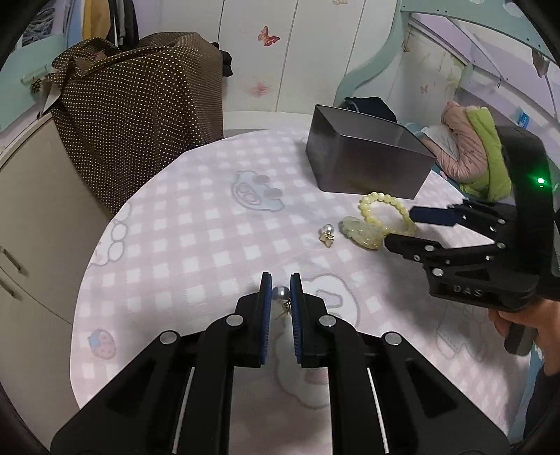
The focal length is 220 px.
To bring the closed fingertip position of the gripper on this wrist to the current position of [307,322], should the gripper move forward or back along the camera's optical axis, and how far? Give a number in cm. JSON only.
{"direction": "back", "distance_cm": 4.9}

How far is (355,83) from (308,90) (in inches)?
12.81

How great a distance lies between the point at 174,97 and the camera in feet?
1.375

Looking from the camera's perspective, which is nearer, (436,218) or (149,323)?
(149,323)

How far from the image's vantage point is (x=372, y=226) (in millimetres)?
198

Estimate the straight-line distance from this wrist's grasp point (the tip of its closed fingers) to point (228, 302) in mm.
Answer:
39

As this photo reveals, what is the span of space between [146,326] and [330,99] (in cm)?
148.7

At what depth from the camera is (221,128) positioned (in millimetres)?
876

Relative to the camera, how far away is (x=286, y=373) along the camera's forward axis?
0.108 metres

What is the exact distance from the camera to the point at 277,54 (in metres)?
0.950

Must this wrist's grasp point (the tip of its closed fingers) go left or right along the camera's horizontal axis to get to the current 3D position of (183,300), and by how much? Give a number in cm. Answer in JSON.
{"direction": "left", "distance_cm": 6.6}

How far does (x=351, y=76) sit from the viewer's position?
1084mm

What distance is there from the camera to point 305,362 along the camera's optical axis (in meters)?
0.067

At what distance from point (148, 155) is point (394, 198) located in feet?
1.987

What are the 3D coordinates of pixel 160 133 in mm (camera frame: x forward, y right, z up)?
(462, -316, 241)

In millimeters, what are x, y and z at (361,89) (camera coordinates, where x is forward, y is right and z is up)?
(1159, 539, 909)

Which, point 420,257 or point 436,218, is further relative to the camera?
point 436,218

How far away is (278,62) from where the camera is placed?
993 mm

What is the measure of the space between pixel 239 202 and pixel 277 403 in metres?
0.169

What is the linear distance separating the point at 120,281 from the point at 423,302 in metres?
0.251

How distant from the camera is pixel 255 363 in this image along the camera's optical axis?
67 millimetres

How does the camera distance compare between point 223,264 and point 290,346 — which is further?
point 223,264

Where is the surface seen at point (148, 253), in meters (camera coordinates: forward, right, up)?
(0.148, -0.106, -0.023)

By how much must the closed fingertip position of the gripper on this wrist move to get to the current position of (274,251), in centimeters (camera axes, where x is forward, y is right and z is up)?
(3.9, -0.5, 1.4)

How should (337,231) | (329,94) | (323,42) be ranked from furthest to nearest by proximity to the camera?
(329,94) > (323,42) > (337,231)

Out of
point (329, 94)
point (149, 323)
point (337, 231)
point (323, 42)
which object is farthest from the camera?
point (329, 94)
